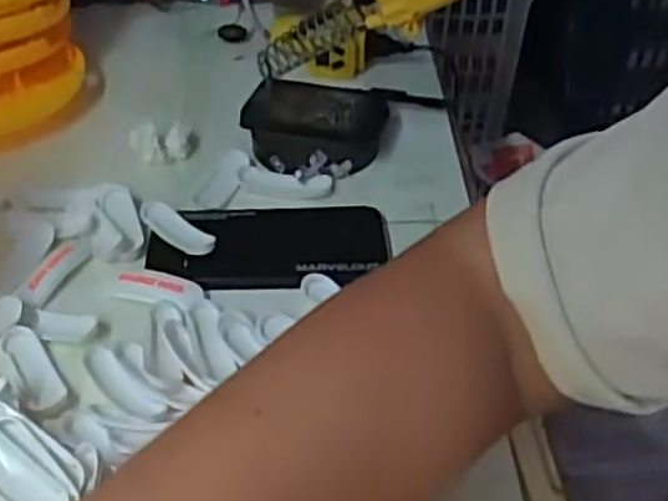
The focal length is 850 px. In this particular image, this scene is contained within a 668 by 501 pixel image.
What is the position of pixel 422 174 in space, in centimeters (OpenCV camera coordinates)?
(6.5, -5.7, 64.9)

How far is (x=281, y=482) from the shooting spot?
309mm

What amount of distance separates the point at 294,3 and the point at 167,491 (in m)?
0.682

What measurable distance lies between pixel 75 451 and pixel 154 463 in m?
0.135

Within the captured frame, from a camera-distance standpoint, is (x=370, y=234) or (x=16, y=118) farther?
(x=16, y=118)

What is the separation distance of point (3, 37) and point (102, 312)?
0.923 ft

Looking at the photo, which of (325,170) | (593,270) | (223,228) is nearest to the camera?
(593,270)

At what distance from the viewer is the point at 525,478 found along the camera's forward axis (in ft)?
1.489

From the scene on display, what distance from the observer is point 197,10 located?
2.740ft

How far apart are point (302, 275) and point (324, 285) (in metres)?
0.015

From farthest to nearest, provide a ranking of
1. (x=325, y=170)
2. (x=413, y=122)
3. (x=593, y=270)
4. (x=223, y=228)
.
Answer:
(x=413, y=122), (x=325, y=170), (x=223, y=228), (x=593, y=270)

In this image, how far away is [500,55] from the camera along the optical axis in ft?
5.774

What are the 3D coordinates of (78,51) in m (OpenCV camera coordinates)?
(-0.224, -0.175, 0.727)

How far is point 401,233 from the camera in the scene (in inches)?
23.58

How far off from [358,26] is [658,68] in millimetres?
1147

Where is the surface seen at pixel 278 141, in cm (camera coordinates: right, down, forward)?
(-4.4, -8.3, 64.2)

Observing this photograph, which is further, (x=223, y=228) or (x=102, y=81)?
(x=102, y=81)

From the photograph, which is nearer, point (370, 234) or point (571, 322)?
point (571, 322)

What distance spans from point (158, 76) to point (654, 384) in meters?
0.532

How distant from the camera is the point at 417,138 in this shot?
684mm

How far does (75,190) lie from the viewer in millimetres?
610

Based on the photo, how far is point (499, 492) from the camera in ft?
1.465

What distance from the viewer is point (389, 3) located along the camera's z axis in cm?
58.7
